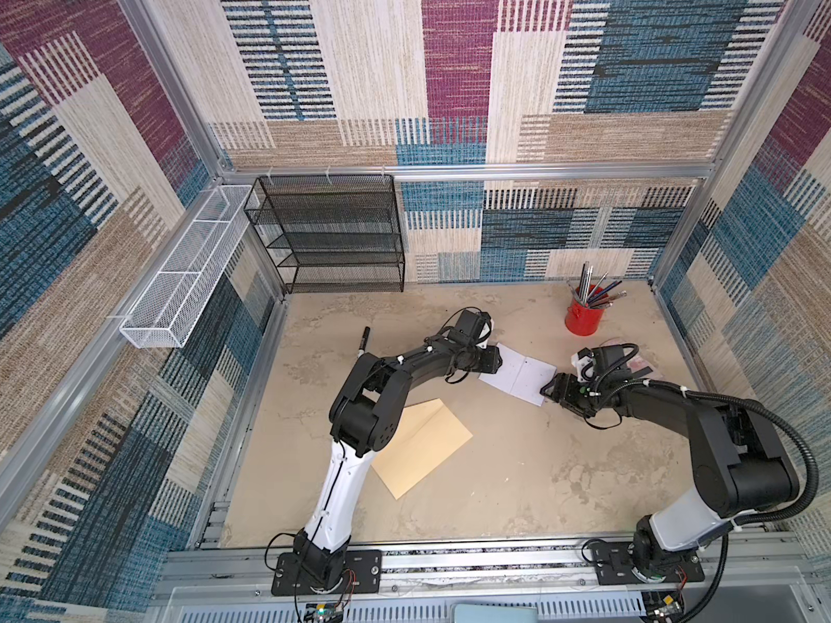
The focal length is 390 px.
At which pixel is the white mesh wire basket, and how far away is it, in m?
(167, 311), 0.716 m
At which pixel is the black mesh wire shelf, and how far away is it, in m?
(320, 229), 1.109 m
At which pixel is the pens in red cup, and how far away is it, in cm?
(593, 294), 106.9 cm
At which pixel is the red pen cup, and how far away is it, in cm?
(581, 319), 106.6 cm
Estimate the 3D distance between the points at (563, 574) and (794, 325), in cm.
65.5
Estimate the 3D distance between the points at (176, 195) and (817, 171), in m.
1.23
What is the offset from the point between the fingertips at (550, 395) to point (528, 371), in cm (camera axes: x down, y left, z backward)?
-5.0, 3.8, -7.3
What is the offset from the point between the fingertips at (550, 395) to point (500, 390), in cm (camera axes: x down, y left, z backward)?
-0.8, 11.6, -3.7
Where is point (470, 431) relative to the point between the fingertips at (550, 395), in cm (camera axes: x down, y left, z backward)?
7.5, 19.6, 3.9
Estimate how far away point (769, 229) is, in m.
0.82
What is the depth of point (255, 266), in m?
1.13
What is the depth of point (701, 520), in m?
0.54
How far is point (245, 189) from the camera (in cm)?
90.6
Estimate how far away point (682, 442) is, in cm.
90.6
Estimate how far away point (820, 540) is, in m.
0.73
